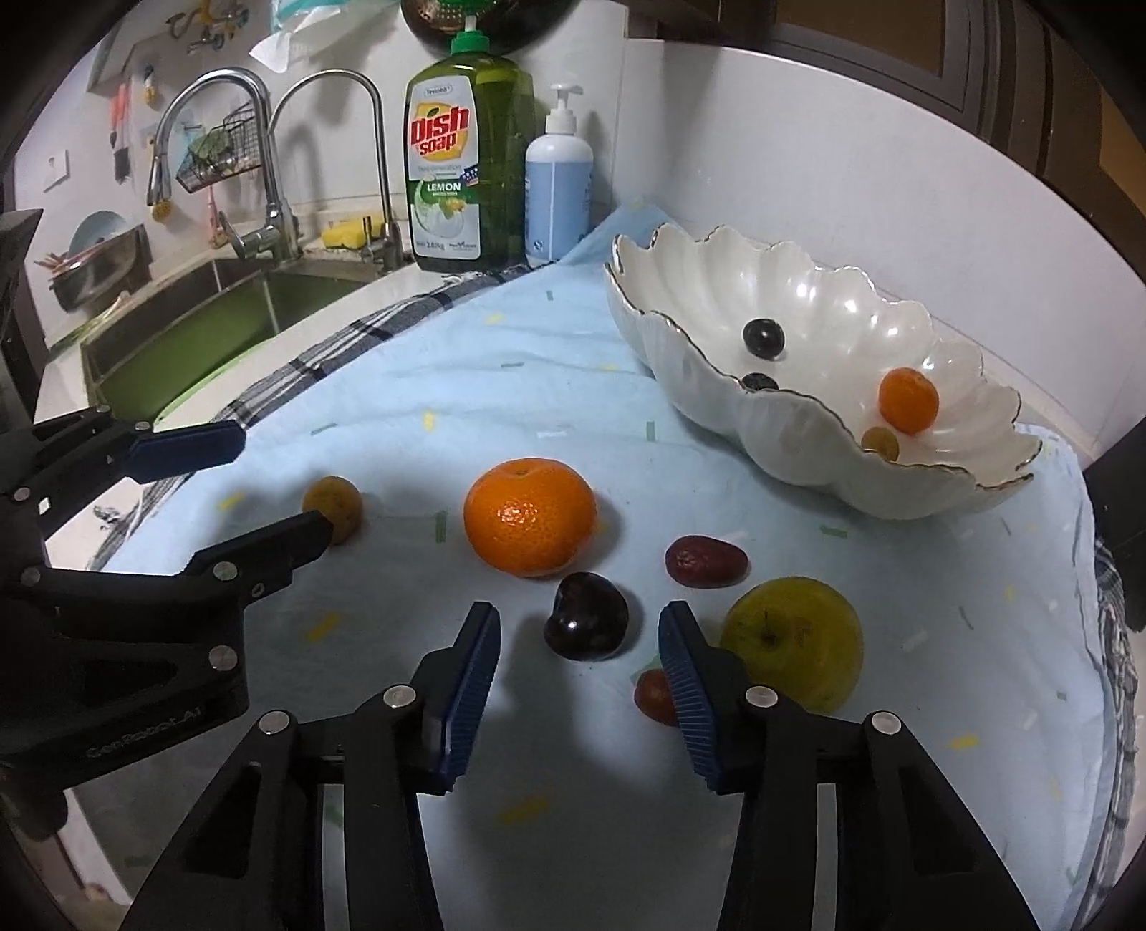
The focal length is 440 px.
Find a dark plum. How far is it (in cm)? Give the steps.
Pixel: (585, 625)
Edges: (574, 661), (603, 577)
Size in the image = sqrt((603 - 574)^2 + (661 - 577)^2) = 89 px
Physical size: about 2.8 cm
Depth = focal length * physical size / size in the image = 440 * 2.8 / 89 = 13.8 cm
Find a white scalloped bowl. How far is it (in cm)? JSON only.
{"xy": [824, 460], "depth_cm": 14.3}
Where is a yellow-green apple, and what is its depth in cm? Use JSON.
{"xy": [791, 641], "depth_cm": 10.5}
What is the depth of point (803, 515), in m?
0.185
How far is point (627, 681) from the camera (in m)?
0.133
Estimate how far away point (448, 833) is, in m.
0.095
